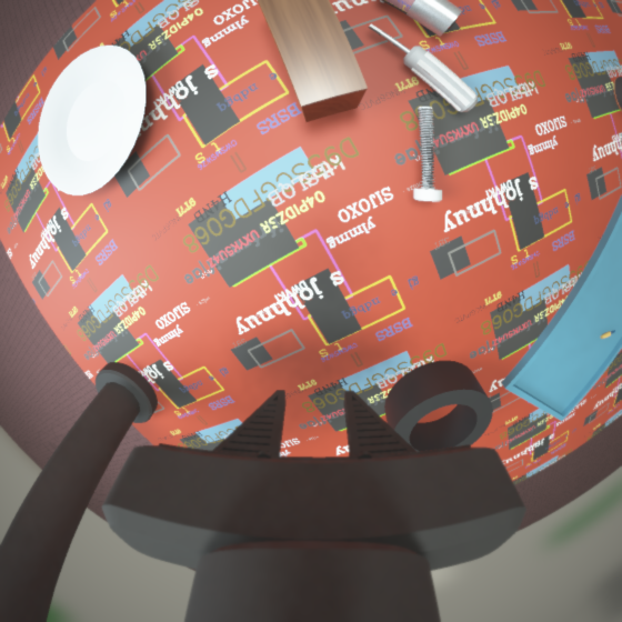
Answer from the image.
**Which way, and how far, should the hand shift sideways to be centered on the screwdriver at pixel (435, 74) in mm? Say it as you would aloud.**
Right: eighty-nine millimetres

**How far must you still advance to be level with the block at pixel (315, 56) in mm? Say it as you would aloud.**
Sixty-nine millimetres

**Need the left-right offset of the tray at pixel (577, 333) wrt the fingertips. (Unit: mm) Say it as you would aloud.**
Right: three hundred thirty millimetres

